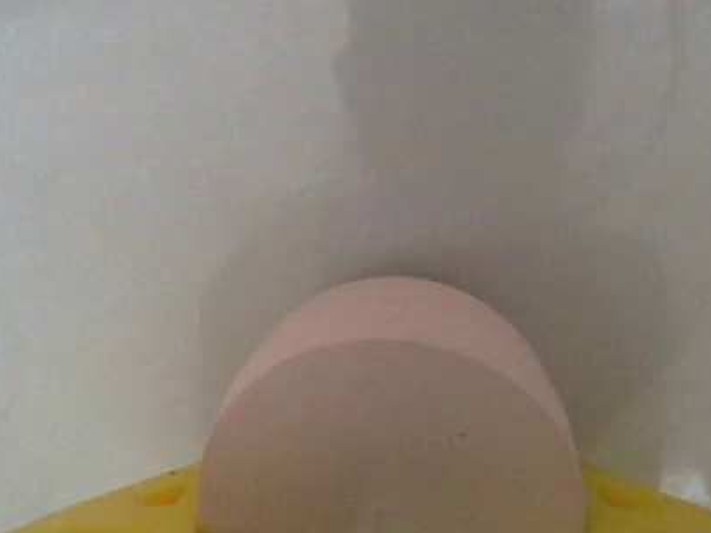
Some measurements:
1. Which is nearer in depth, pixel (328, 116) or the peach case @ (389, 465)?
That's the peach case @ (389, 465).
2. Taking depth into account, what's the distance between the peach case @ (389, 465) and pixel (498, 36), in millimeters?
About 50 millimeters.
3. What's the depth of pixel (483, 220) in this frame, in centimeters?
The depth is 8.7 centimeters.
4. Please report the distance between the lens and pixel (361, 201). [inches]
Roughly 3.5 inches from the viewpoint.
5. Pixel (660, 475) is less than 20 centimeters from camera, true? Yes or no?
yes
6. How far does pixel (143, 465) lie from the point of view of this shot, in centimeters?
Its depth is about 10.5 centimeters.
